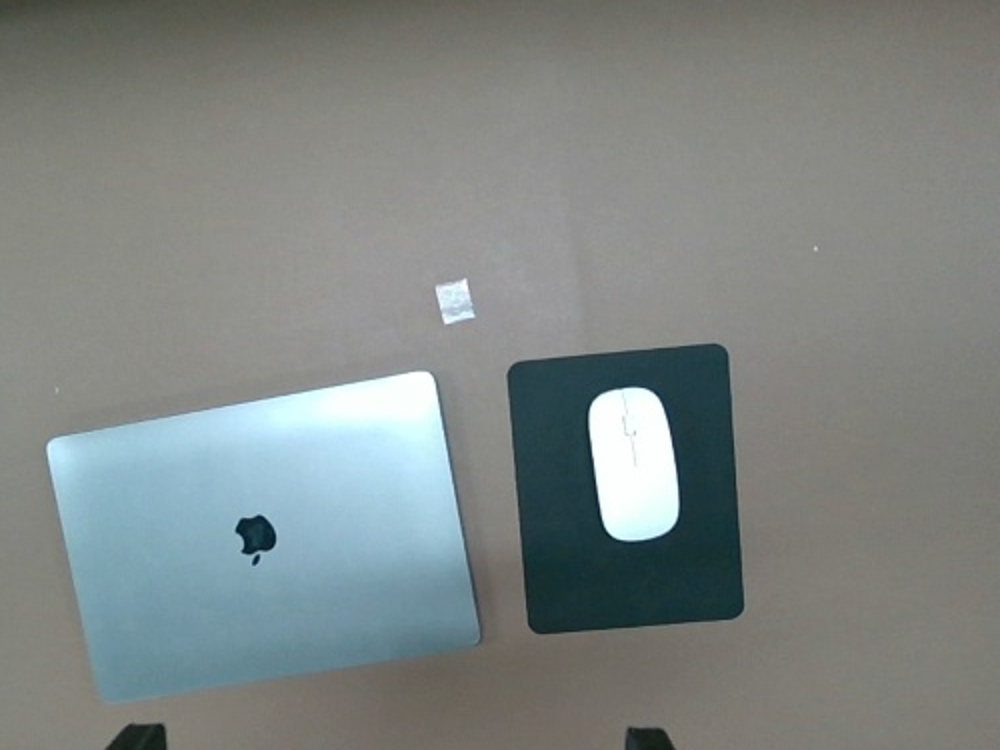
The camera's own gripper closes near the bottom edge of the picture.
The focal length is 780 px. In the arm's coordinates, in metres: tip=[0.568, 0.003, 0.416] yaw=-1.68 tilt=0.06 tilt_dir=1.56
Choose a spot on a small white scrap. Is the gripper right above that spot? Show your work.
Small white scrap: pixel (455, 303)
Going straight down, the gripper lands at: (469, 482)
Error right in the image: about -0.009 m
Error up in the image: about 0.134 m
Image right, in the arm's axes = (cos(yaw), sin(yaw)) = (cos(-1.68), sin(-1.68)) = (-0.109, -0.994)
Image up, in the arm's axes = (-sin(yaw), cos(yaw)) = (0.994, -0.109)
Move = error right * image right + error up * image up = -0.009 * (-0.109, -0.994) + 0.134 * (0.994, -0.109) = (0.134, -0.006) m
Goal = tip + move = (0.568, 0.003) + (0.134, -0.006) = (0.702, -0.003) m
Length of the move = sqrt(0.134^2 + (-0.006)^2) = 0.134 m
Lined up (within 0.02 m)? 0.134 >= 0.02, so no
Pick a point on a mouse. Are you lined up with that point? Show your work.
Mouse: pixel (637, 463)
Going straight down, the gripper lands at: (469, 482)
Error right in the image: about 0.125 m
Error up in the image: about 0.014 m
Image right, in the arm's axes = (cos(yaw), sin(yaw)) = (cos(-1.68), sin(-1.68)) = (-0.109, -0.994)
Image up, in the arm's axes = (-sin(yaw), cos(yaw)) = (0.994, -0.109)
Move = error right * image right + error up * image up = 0.125 * (-0.109, -0.994) + 0.014 * (0.994, -0.109) = (0.000, -0.126) m
Goal = tip + move = (0.568, 0.003) + (0.000, -0.126) = (0.568, -0.123) m
Length of the move = sqrt(0.000^2 + (-0.126)^2) = 0.126 m
Lined up (within 0.02 m)? 0.126 >= 0.02, so no
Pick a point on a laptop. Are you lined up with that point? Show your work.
Laptop: pixel (263, 535)
Going straight down, the gripper lands at: (469, 482)
Error right in the image: about -0.155 m
Error up in the image: about -0.037 m
Image right, in the arm's axes = (cos(yaw), sin(yaw)) = (cos(-1.68), sin(-1.68)) = (-0.109, -0.994)
Image up, in the arm's axes = (-sin(yaw), cos(yaw)) = (0.994, -0.109)
Move = error right * image right + error up * image up = -0.155 * (-0.109, -0.994) + (-0.037) * (0.994, -0.109) = (-0.020, 0.158) m
Goal = tip + move = (0.568, 0.003) + (-0.020, 0.158) = (0.548, 0.161) m
Length of the move = sqrt((-0.020)^2 + 0.158^2) = 0.159 m
Lined up (within 0.02 m)? 0.159 >= 0.02, so no
